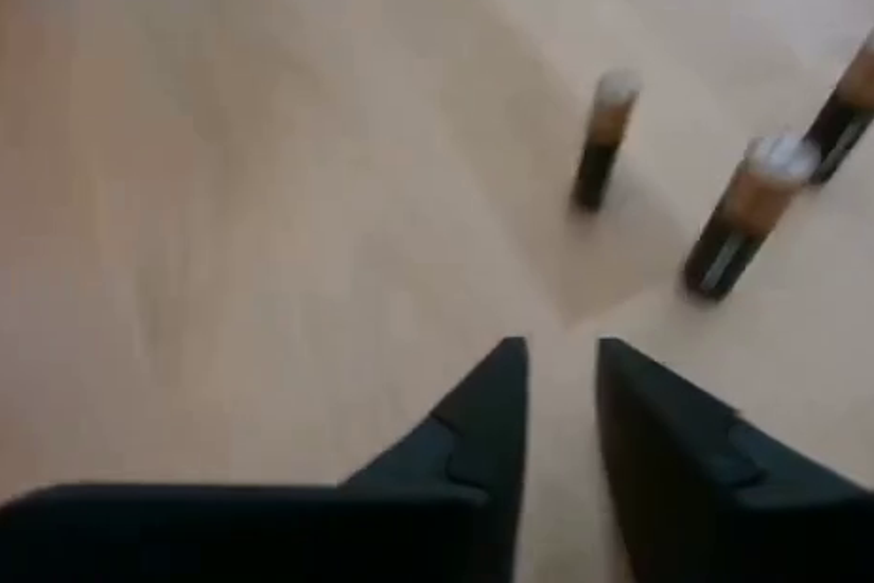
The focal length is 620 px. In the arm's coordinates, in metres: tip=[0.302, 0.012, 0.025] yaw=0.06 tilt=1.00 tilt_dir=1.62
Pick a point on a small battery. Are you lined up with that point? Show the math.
Small battery: at (778, 165)
Where the gripper would land if lowered straight down: (553, 429)
Error right in the picture ~ 0.042 m
Error up in the picture ~ 0.037 m
Picture right, in the arm's axes = (cos(yaw), sin(yaw)) = (cos(0.06), sin(0.06)) = (0.998, 0.060)
Picture up, in the arm's axes = (-sin(yaw), cos(yaw)) = (-0.060, 0.998)
Move = error right * picture right + error up * picture up = 0.042 * (0.998, 0.060) + 0.037 * (-0.060, 0.998) = (0.040, 0.039) m
Goal = tip + move = (0.302, 0.012) + (0.040, 0.039) = (0.342, 0.051) m
Length of the move = sqrt(0.040**2 + 0.039**2) = 0.056 m
Lined up (within 0.02 m)? 0.056 >= 0.02, so no
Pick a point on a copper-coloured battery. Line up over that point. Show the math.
Copper-coloured battery: at (619, 88)
Where the gripper would land if lowered straight down: (553, 429)
Error right in the picture ~ 0.014 m
Error up in the picture ~ 0.064 m
Picture right, in the arm's axes = (cos(yaw), sin(yaw)) = (cos(0.06), sin(0.06)) = (0.998, 0.060)
Picture up, in the arm's axes = (-sin(yaw), cos(yaw)) = (-0.060, 0.998)
Move = error right * picture right + error up * picture up = 0.014 * (0.998, 0.060) + 0.064 * (-0.060, 0.998) = (0.010, 0.065) m
Goal = tip + move = (0.302, 0.012) + (0.010, 0.065) = (0.312, 0.077) m
Length of the move = sqrt(0.010**2 + 0.065**2) = 0.066 m
Lined up before moving (within 0.02 m)? 0.066 >= 0.02, so no
